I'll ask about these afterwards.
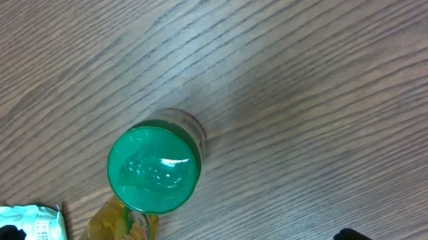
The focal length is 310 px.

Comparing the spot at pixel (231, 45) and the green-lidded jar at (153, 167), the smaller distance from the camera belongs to the green-lidded jar at (153, 167).
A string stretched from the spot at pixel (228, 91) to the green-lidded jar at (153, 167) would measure 108 millimeters.
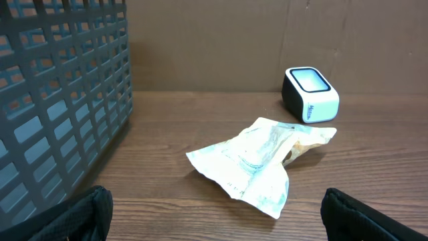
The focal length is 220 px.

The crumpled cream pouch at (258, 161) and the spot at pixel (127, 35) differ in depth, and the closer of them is the crumpled cream pouch at (258, 161).
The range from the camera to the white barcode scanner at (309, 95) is 453 millimeters.
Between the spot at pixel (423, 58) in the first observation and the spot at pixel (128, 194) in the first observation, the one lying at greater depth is the spot at pixel (423, 58) in the first observation.
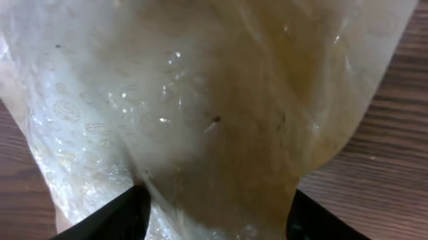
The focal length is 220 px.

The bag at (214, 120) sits 90 millimeters from the camera.
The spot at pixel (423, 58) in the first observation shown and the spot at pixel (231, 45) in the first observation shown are 159 millimeters apart.
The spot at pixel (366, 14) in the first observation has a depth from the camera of 268 millimeters.
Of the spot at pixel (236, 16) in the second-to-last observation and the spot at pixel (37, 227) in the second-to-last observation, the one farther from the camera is the spot at pixel (236, 16) in the second-to-last observation.
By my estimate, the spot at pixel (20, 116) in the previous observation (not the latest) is 176 millimeters from the camera.
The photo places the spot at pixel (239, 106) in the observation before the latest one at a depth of 544 millimeters.
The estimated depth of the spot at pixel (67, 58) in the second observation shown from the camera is 224 millimeters.
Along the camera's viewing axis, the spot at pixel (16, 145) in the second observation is 174 millimeters out.
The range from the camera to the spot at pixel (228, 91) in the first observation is 282 millimeters.
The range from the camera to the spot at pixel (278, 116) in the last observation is 91 millimeters.
